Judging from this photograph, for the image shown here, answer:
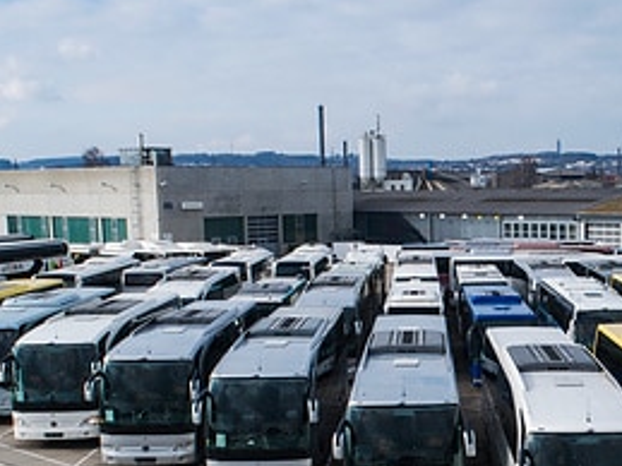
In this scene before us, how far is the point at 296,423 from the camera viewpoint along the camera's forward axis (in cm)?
1867

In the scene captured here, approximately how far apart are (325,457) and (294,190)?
4503 cm

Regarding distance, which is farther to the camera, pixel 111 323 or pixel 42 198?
pixel 42 198

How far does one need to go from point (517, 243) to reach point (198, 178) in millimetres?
17676

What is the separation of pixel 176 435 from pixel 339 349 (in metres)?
6.54

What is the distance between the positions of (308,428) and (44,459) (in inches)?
277

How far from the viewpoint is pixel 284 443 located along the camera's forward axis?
18.6m

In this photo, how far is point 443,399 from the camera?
54.1 feet

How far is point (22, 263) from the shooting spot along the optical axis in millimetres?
52545

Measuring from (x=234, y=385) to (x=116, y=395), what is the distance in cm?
322

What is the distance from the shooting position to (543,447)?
14185 millimetres

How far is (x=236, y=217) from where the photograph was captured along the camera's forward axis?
63333 millimetres

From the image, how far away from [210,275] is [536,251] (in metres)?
19.3

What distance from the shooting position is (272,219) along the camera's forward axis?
215 feet

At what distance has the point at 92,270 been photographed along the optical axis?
39927 mm

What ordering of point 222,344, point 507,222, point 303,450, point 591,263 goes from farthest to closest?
1. point 507,222
2. point 591,263
3. point 222,344
4. point 303,450

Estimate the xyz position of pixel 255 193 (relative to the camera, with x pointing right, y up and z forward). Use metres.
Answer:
(-2.98, 2.16, 64.35)

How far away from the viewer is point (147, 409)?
830 inches

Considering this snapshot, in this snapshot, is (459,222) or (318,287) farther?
(459,222)

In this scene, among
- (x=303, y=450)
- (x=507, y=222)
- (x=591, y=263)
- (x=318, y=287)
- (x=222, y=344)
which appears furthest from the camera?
(x=507, y=222)

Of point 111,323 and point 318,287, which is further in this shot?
point 318,287

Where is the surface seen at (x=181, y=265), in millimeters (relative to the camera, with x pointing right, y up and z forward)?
(-4538, -1231, 40914)

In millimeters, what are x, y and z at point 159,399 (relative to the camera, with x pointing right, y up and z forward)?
(-2788, -3146, 21117)
